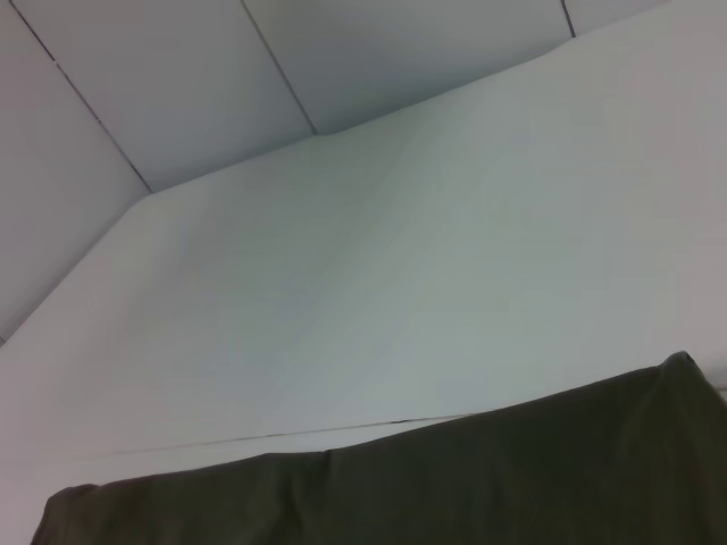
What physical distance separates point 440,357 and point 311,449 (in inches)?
4.41

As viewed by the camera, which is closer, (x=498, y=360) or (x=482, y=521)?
(x=482, y=521)

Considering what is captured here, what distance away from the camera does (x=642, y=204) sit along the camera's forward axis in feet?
1.721

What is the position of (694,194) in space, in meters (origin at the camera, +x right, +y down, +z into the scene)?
(0.235, -0.058, 0.504)

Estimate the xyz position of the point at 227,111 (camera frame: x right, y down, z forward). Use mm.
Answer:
(-220, -252, 1065)

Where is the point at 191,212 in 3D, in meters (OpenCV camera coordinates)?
(-0.269, -0.093, 1.038)

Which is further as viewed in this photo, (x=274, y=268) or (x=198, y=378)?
(x=274, y=268)

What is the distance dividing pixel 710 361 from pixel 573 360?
0.078 metres

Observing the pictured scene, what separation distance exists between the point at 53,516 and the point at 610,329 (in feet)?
1.507

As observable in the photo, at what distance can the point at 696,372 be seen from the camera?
377mm

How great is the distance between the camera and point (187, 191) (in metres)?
1.133

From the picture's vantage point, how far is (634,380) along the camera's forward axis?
395 millimetres

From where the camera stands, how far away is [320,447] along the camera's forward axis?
482mm

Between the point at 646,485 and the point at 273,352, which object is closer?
the point at 646,485

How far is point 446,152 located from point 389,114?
21.9 cm

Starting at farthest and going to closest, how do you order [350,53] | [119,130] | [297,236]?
1. [119,130]
2. [350,53]
3. [297,236]

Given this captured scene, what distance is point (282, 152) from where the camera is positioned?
105.3 cm

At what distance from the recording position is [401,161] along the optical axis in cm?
80.9

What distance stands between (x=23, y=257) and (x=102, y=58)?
0.331 meters

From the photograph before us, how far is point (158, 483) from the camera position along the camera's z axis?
541mm

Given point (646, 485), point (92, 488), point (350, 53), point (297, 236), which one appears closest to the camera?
point (646, 485)

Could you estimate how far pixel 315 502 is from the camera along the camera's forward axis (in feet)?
1.454

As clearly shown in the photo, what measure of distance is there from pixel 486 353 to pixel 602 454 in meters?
0.123
